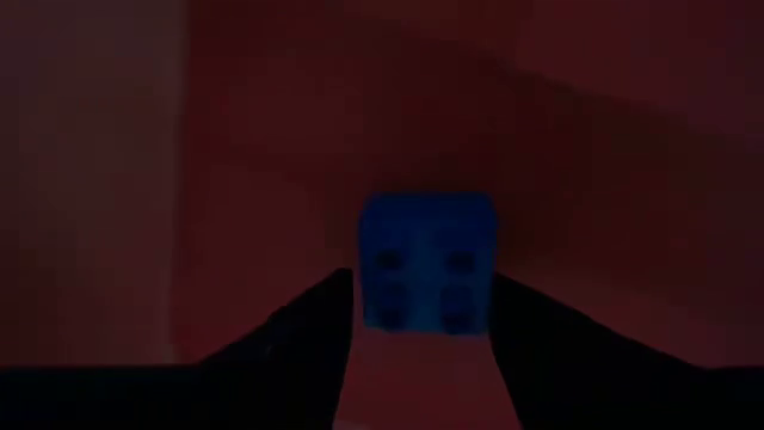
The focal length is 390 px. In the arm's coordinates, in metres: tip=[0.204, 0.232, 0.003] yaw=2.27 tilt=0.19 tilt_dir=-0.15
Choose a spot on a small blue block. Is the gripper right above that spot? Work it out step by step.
Small blue block: pixel (429, 259)
Where the gripper would land: (423, 283)
Error right in the picture ≈ 0.001 m
Error up in the picture ≈ 0.016 m
Picture right, in the arm's axes = (cos(yaw), sin(yaw)) = (cos(2.27), sin(2.27)) = (-0.644, 0.765)
Picture up, in the arm's axes = (-sin(yaw), cos(yaw)) = (-0.765, -0.644)
Move = error right * picture right + error up * picture up = 0.001 * (-0.644, 0.765) + 0.016 * (-0.765, -0.644) = (-0.013, -0.010) m
Target = tip + move = (0.204, 0.232) + (-0.013, -0.010) = (0.191, 0.222) m
Length of the move = sqrt((-0.013)^2 + (-0.010)^2) = 0.016 m
Lined up (within 0.02 m)? 0.016 < 0.02, so yes
